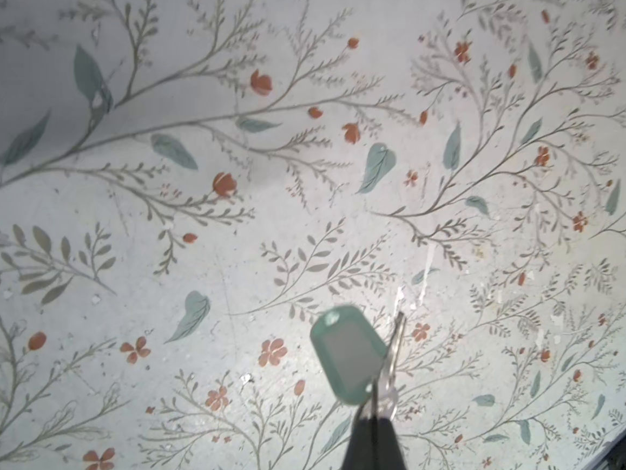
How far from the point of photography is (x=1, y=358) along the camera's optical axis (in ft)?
0.603

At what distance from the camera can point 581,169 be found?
0.928 feet

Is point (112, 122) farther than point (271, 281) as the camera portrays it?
No

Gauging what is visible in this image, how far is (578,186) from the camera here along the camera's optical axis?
284 mm

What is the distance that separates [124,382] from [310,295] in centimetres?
10.1

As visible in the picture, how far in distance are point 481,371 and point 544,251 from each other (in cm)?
10.7

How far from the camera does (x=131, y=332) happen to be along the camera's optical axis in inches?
7.78

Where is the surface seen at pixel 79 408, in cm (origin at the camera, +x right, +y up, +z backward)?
(-10.9, -7.8, -19.6)

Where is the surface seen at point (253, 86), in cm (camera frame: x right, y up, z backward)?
(-2.9, 7.3, -19.7)

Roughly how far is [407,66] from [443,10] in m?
0.044

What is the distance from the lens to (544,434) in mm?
314

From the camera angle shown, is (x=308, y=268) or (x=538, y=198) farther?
(x=538, y=198)

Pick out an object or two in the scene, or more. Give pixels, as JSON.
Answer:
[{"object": "small metal key", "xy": [393, 352]}]

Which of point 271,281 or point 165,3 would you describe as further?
point 271,281

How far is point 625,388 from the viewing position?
1.147 ft

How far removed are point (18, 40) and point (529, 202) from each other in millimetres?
312

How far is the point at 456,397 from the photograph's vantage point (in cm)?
27.3

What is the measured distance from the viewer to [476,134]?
24.4cm
